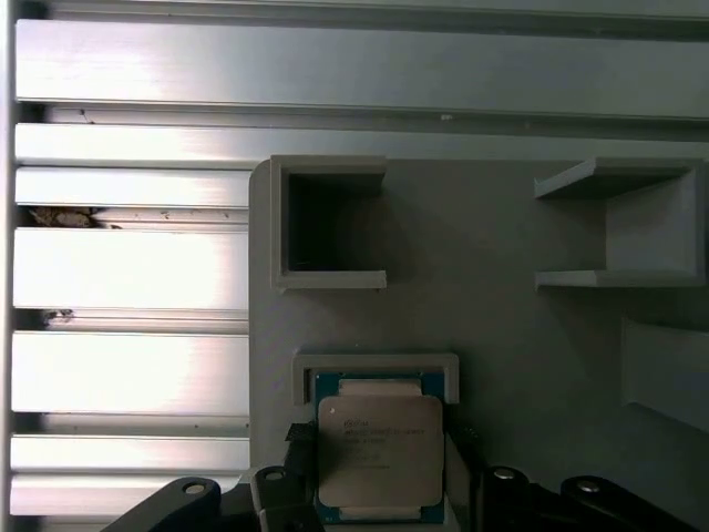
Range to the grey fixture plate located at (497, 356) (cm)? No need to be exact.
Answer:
16
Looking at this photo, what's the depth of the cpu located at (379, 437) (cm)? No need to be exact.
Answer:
15
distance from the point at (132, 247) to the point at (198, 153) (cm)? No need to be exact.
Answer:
4
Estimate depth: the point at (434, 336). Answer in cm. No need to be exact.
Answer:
16
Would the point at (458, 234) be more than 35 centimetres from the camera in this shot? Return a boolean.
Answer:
false
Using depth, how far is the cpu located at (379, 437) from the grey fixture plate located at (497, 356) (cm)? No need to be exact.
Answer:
5
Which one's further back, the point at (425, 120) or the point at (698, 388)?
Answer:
point at (425, 120)
